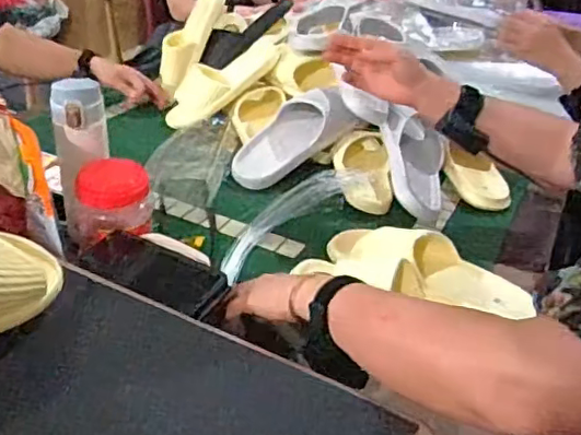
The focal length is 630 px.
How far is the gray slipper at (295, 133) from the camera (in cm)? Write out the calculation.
Opposite edges: (231, 176), (342, 99)
True size across the line of sight: about 22.9 cm
Size in pixels = sqrt((342 - 231)^2 + (176 - 99)^2) = 135 px
Depth = focal length * true size / size in pixels = 630 * 22.9 / 135 = 106.9 cm
